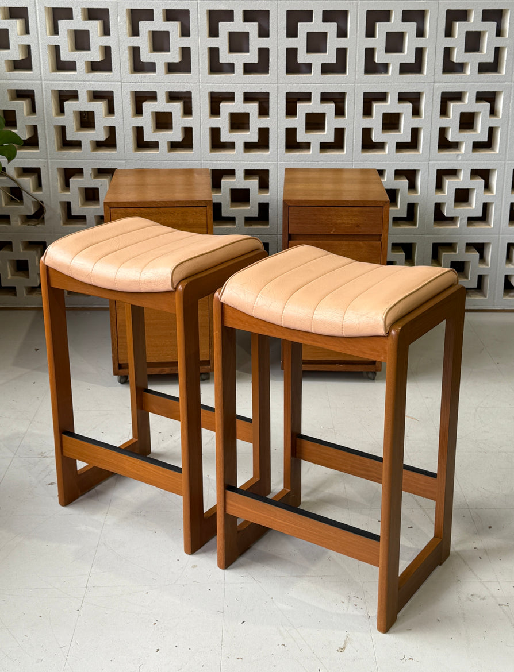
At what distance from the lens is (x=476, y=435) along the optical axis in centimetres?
238

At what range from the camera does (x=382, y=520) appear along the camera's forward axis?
61.5 inches

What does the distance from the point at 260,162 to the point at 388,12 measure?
735 millimetres

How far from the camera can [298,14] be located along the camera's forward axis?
3039 mm

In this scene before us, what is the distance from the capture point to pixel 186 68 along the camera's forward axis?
3146 millimetres

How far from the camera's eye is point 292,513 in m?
1.69

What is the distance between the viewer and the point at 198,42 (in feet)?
9.74

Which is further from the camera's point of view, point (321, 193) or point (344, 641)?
point (321, 193)

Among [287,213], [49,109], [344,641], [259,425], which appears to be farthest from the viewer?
[49,109]

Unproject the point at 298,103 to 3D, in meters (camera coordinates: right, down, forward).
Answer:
(0.16, -0.88, 3.04)

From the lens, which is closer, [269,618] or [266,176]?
[269,618]

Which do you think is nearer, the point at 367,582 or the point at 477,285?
the point at 367,582

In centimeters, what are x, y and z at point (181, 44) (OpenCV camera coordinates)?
(-28, -107, 297)

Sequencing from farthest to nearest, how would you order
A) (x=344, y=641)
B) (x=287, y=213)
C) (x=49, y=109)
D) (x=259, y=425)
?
(x=49, y=109) > (x=287, y=213) > (x=259, y=425) > (x=344, y=641)

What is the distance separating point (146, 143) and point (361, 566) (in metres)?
2.01

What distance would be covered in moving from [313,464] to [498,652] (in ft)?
2.58

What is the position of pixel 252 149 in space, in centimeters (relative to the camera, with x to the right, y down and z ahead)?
(-2, -74, 319)

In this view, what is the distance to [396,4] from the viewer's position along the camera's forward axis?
292 centimetres

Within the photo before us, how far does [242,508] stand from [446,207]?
1.84m

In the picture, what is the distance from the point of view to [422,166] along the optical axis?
3121mm

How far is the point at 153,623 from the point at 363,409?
43.7 inches

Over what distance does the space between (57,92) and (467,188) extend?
165 centimetres

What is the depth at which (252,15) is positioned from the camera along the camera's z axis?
9.93 feet
